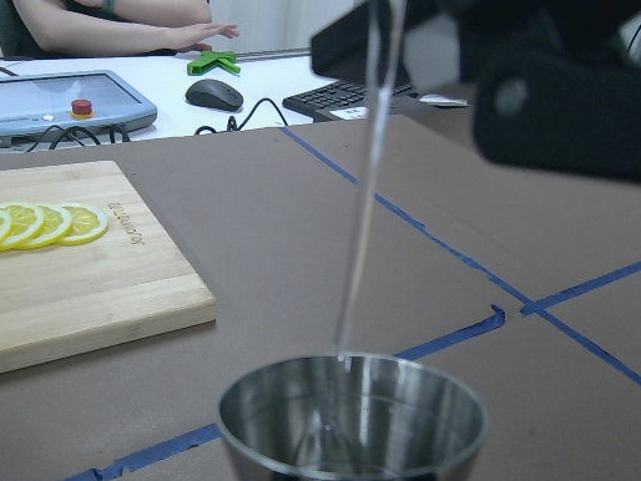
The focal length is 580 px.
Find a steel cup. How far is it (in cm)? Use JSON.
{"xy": [354, 449], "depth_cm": 14.5}
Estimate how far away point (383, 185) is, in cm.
62.2
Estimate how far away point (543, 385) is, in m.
0.386
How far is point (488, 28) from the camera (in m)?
0.100
